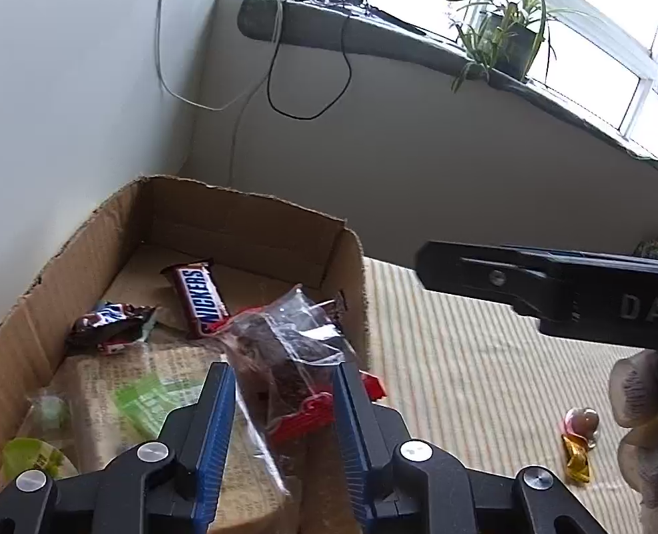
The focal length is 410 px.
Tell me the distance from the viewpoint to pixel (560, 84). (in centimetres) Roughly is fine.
134 cm.
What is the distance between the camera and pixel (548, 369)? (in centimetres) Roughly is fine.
34 cm.
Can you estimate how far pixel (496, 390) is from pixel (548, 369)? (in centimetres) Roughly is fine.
Just about 8 cm.
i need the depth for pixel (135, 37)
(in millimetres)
314 mm, roughly.
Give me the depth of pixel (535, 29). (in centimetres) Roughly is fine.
That's 63 cm.
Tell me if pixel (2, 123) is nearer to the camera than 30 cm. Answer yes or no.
Yes
